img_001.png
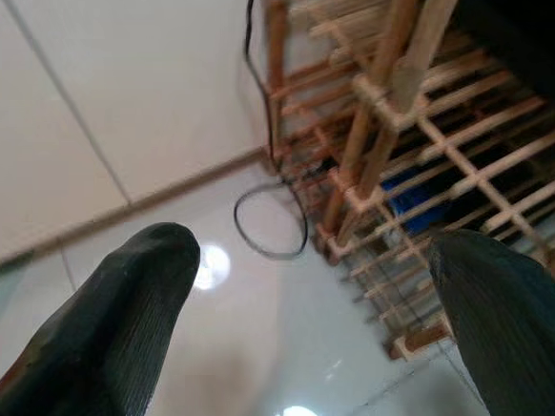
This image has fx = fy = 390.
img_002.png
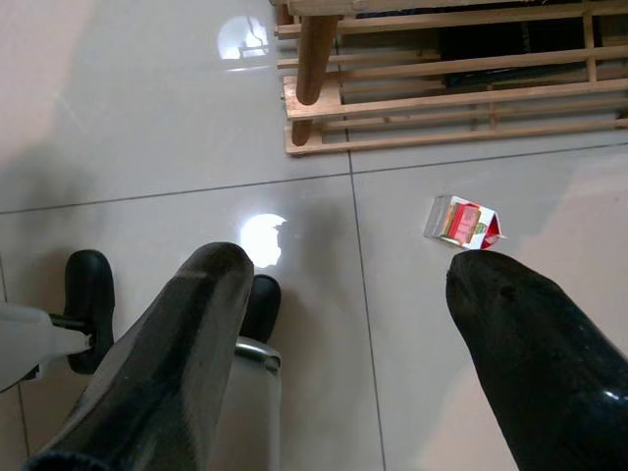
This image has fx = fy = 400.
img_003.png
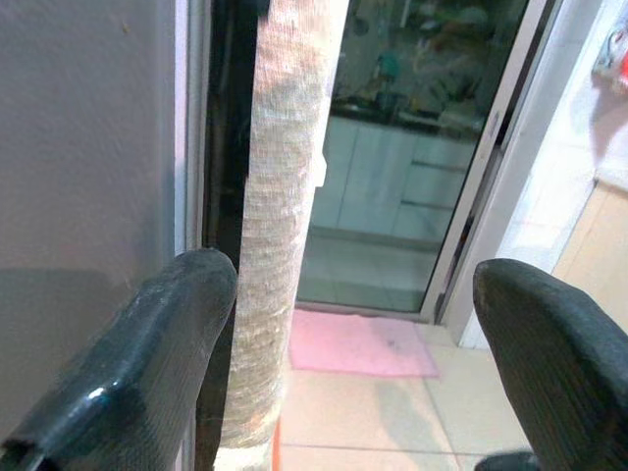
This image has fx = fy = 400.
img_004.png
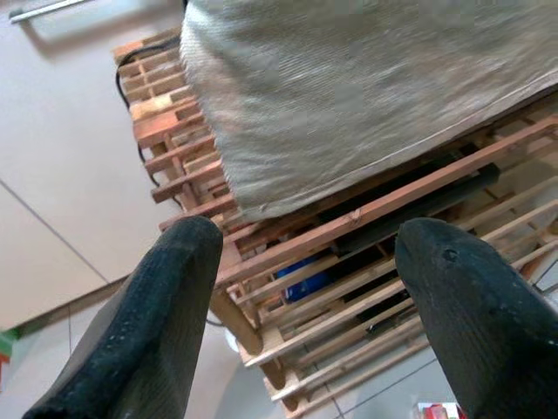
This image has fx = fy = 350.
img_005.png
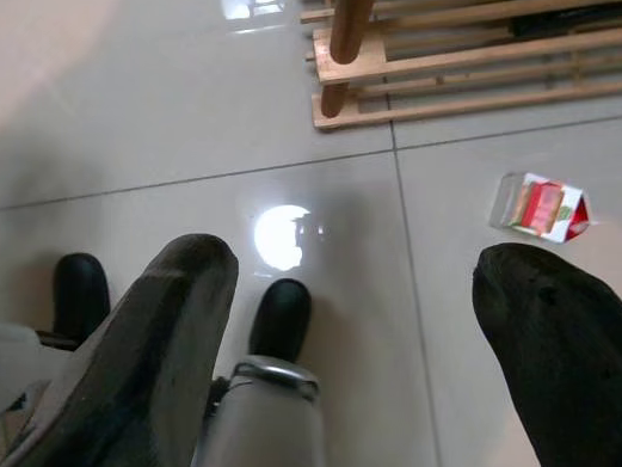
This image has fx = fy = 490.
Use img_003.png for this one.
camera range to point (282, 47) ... 0.127 m.
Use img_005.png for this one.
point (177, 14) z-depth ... 0.636 m.
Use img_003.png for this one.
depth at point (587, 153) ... 1.105 m.
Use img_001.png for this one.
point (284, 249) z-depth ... 0.834 m.
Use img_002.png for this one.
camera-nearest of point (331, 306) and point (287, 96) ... Point (287, 96).
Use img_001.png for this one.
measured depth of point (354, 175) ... 0.550 m.
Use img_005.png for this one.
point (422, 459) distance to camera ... 0.646 m.
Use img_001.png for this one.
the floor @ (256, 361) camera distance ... 0.734 m.
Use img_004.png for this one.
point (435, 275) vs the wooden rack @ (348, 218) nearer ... Point (435, 275).
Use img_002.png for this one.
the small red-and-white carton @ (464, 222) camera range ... 0.595 m.
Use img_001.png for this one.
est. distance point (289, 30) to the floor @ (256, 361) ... 0.583 m.
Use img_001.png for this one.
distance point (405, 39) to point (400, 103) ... 0.068 m.
